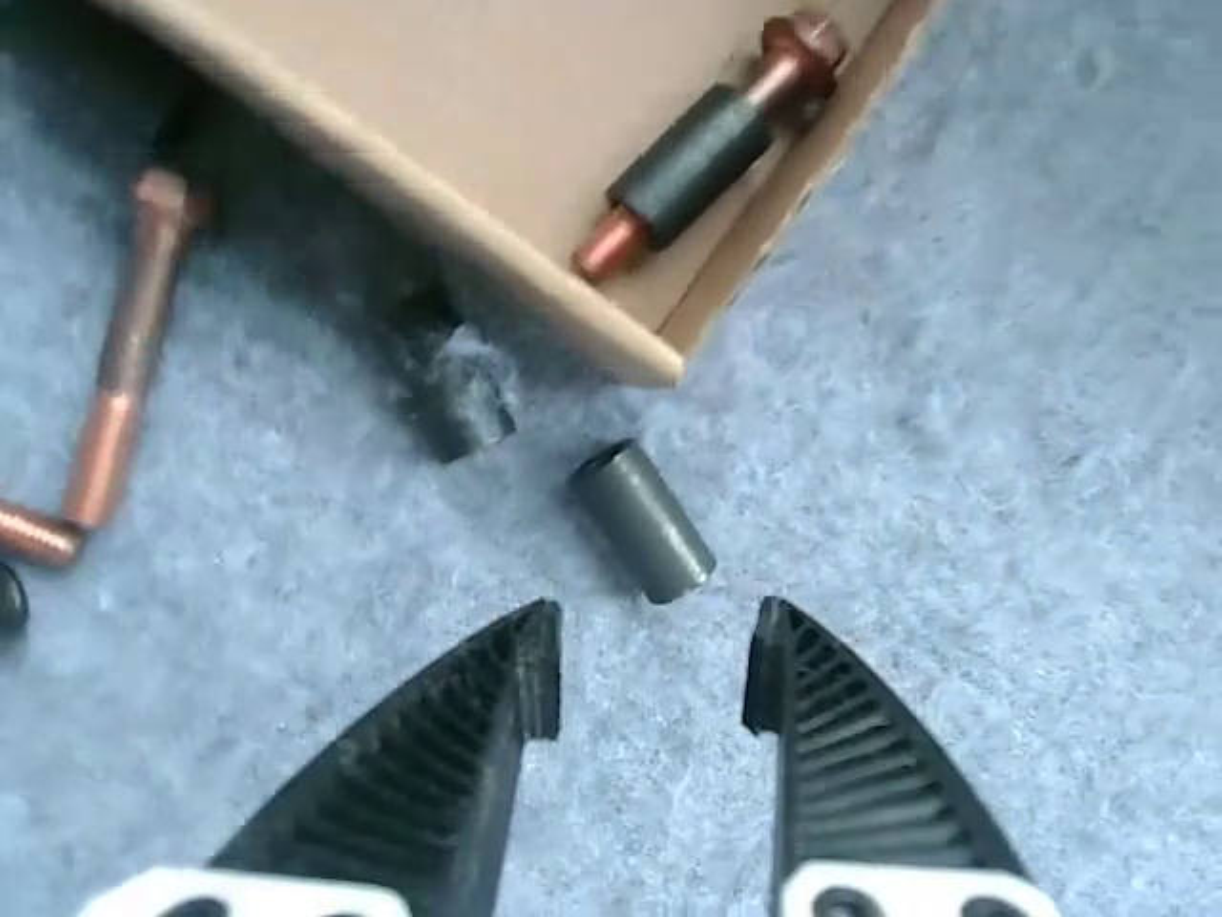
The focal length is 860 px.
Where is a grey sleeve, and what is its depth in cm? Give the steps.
Location: (642, 520)
Edge pixels: (595, 455), (690, 589)
Apparent span = √((690 − 595)² + (589 − 455)²) = 164 px
True span ≈ 3.6 cm
Distance from the camera = focal length × true span ÷ apparent span = 860 × 3.6 ÷ 164 = 18.9 cm
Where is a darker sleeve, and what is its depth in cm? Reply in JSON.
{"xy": [455, 404], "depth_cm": 17.5}
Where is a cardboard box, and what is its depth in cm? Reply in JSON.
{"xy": [401, 180], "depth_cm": 13.6}
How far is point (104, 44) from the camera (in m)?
0.161
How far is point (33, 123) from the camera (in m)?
0.172
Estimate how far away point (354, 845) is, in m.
0.080
